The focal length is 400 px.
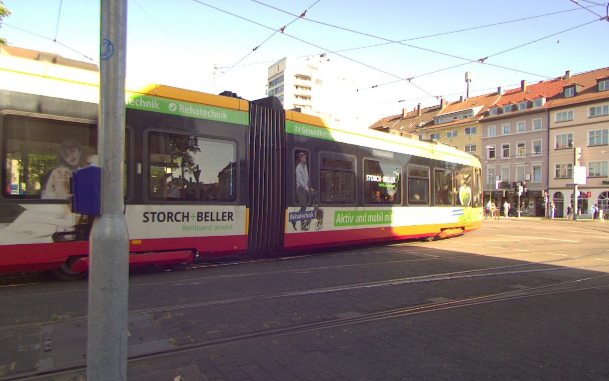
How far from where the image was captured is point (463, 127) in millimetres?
69000

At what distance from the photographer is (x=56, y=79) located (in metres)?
5.89

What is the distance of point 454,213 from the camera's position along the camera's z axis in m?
15.2

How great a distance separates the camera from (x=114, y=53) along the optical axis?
170 centimetres

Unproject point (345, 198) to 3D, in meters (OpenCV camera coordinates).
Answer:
(1.17, 0.24, 11.65)

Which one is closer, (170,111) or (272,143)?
(170,111)

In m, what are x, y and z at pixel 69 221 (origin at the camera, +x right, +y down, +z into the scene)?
(-3.61, 0.46, 5.90)

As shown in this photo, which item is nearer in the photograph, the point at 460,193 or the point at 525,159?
the point at 460,193

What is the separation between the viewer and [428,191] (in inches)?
547

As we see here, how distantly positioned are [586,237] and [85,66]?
18.3 m

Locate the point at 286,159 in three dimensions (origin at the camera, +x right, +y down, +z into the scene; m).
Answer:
(-0.41, -0.65, 8.78)

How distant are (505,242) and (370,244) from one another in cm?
486

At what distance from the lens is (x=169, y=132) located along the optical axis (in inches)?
273

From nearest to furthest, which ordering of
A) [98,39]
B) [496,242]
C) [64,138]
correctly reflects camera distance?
[98,39] → [64,138] → [496,242]

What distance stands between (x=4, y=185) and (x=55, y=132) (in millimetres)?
2772

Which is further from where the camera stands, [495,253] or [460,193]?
[460,193]

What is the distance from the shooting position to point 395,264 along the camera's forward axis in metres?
8.37

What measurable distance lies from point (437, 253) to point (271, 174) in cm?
490

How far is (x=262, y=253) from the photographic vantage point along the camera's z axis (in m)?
9.49

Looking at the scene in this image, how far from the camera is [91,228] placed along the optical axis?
5.91m

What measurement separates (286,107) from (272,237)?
117 inches

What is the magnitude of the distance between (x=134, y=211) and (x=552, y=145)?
203 feet

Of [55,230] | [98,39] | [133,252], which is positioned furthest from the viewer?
[133,252]
